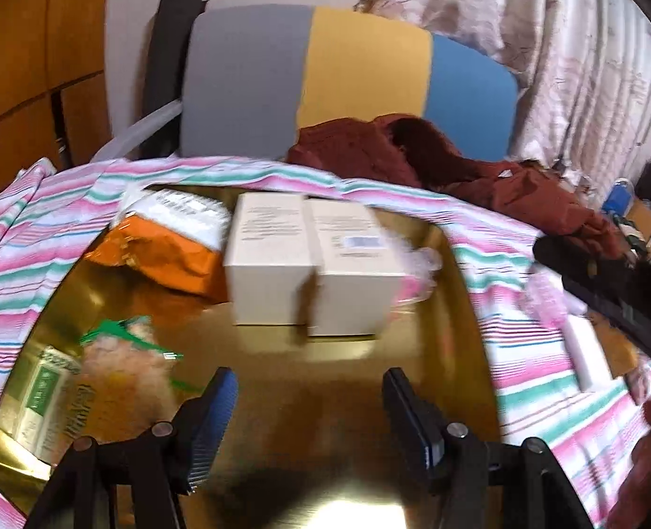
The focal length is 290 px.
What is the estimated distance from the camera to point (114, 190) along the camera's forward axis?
0.979 ft

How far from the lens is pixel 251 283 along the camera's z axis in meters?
0.161

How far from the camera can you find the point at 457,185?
22.44 inches

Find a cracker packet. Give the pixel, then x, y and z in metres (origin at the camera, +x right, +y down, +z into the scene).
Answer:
(127,381), at (-0.097, 0.055, 0.109)

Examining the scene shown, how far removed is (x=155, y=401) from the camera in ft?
0.349

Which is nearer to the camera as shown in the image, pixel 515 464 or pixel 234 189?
pixel 515 464

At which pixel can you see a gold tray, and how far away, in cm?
[325, 414], 15.4 cm

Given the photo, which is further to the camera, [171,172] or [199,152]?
[199,152]

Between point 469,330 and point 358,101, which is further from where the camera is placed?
point 358,101

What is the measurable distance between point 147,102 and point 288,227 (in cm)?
101.2

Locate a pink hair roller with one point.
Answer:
(414,272)

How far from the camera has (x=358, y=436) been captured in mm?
146

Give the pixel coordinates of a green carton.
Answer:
(44, 400)

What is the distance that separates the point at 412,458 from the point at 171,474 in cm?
6.9

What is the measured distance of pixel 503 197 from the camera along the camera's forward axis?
0.513 meters

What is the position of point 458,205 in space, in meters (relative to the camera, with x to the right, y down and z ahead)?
(0.200, -0.093, 0.399)

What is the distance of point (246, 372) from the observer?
0.540ft

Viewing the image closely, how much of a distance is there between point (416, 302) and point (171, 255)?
0.189 m

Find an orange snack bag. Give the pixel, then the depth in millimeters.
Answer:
(160, 253), 177 millimeters

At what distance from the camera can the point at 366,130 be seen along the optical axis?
58.8cm

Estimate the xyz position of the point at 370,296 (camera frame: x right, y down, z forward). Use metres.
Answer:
(0.026, 0.019, 0.166)

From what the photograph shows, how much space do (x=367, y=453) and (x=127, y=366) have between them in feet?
0.462

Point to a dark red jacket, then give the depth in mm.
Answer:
(409,154), 610 mm
